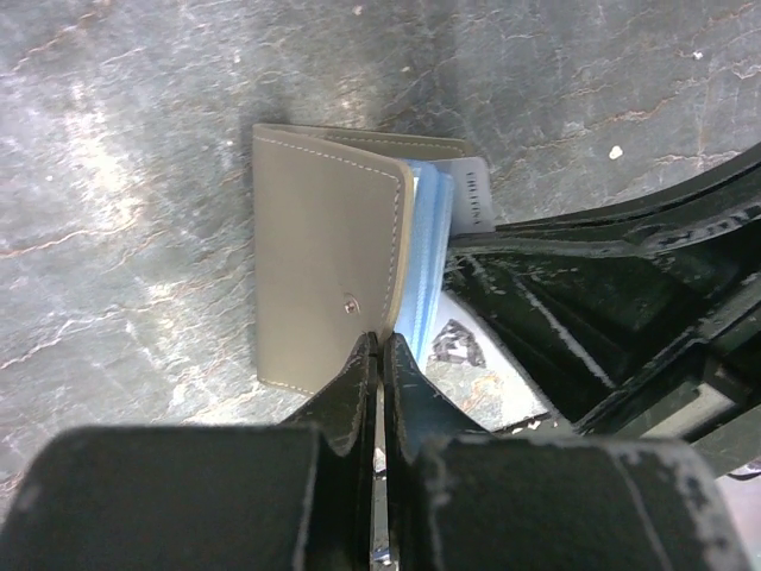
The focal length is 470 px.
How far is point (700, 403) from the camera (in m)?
0.108
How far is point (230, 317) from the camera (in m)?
0.191
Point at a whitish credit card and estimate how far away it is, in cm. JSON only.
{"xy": [471, 211], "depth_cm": 15.6}
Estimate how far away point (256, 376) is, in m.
0.206
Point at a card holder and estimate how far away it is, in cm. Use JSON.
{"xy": [334, 196], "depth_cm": 13.8}
